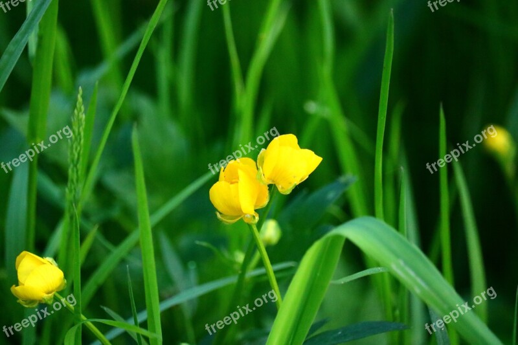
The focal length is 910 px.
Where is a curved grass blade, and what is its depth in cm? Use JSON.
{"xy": [202, 291], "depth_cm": 36.7}
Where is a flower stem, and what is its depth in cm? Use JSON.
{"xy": [266, 263], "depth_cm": 30.9}
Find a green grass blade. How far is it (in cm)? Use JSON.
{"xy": [382, 122], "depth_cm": 31.5}
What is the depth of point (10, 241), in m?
0.399
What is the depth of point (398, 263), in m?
0.275
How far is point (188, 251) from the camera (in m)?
0.469
